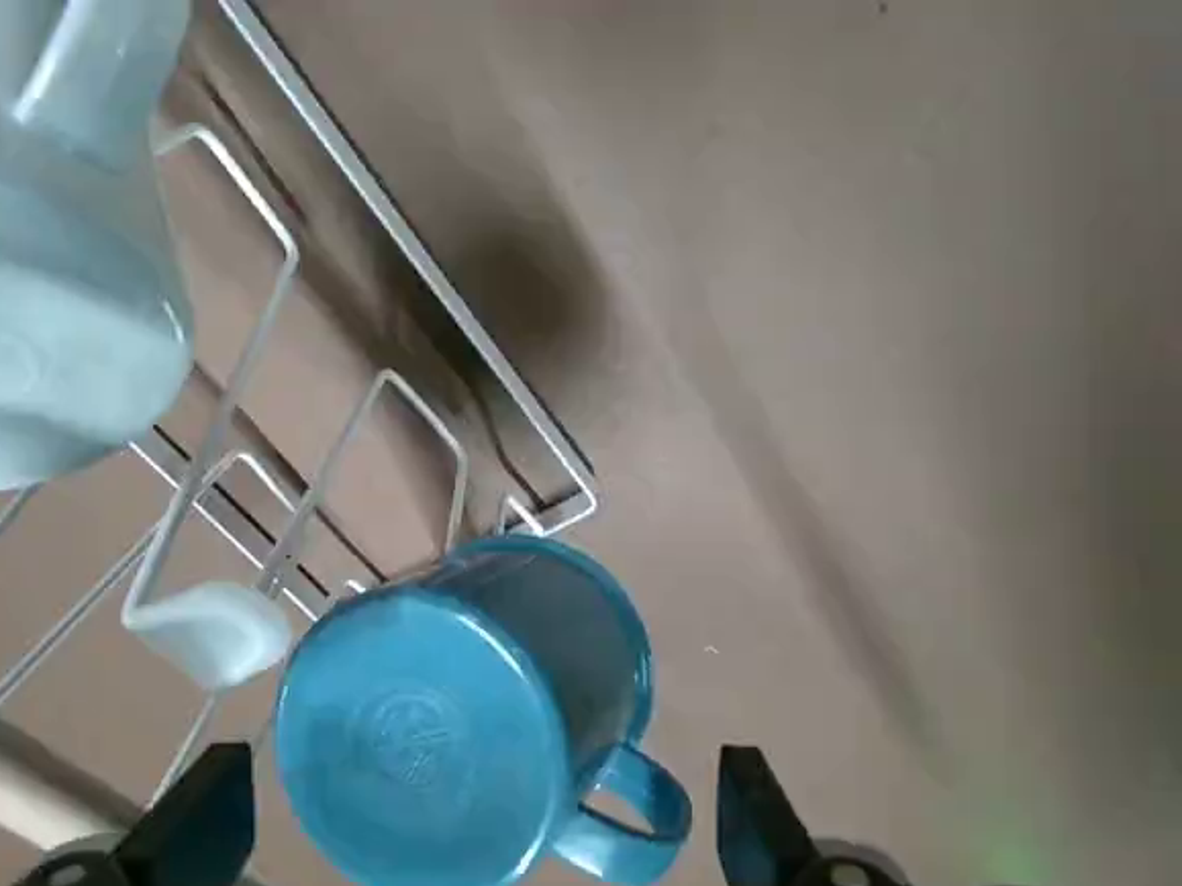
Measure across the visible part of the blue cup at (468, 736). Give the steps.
True size ≈ 8.7 cm
Opposite edges: (284, 784), (650, 690)
Apparent size = sqrt((650 - 284)^2 + (784 - 690)^2) = 378 px
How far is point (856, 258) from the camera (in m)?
0.25
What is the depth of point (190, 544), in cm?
31.9
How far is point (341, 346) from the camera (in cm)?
26.7
